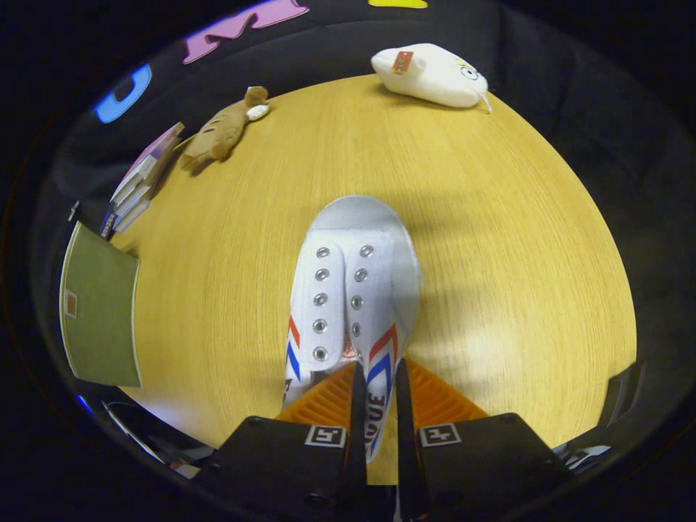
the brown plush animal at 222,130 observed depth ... 0.324 metres
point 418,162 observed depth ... 0.221 metres
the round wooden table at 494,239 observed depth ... 0.165 metres
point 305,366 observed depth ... 0.133 metres
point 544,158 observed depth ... 0.183 metres
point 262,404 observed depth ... 0.162 metres
